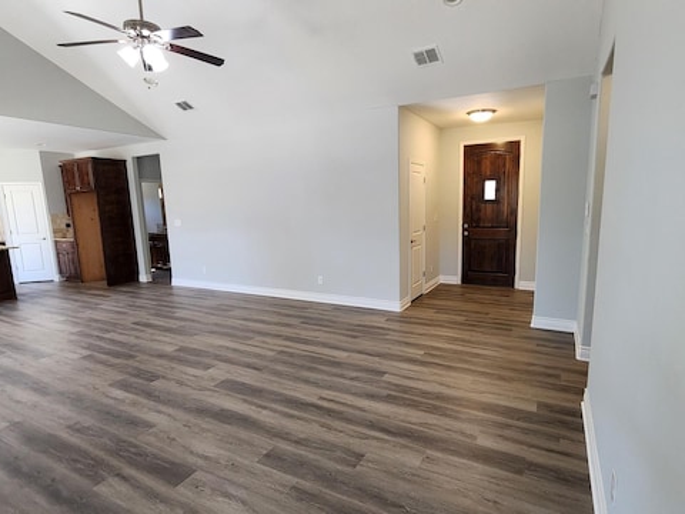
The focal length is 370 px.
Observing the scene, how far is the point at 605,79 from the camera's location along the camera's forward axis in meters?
2.75

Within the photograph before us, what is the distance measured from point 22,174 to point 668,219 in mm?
10415

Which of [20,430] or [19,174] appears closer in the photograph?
[20,430]

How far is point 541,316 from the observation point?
14.0ft

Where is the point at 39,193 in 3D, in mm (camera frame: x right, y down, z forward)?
(-6328, -1339, 8159)

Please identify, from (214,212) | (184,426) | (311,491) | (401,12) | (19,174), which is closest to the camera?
(311,491)

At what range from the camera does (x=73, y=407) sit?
3023mm

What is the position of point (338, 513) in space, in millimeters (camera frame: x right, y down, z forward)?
(-11, 1298, 1871)

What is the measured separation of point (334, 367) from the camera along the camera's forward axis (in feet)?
11.4

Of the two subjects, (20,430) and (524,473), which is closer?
(524,473)

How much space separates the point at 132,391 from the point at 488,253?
5.55 metres

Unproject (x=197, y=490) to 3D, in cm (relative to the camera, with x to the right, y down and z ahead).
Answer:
(-79, 129, 209)

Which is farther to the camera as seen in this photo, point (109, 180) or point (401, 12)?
point (109, 180)

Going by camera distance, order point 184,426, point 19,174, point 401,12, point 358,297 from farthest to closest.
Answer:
1. point 19,174
2. point 358,297
3. point 401,12
4. point 184,426

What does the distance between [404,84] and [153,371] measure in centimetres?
409

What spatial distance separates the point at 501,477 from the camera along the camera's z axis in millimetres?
2007

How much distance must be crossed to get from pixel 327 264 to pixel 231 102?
8.88 ft

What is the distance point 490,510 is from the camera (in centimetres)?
181

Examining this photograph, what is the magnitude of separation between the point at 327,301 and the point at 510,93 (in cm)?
373

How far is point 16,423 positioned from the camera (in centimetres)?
285

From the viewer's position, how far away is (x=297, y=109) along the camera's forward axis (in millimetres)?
5265

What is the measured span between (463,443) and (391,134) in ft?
12.4

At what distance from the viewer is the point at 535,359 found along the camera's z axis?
3434 mm
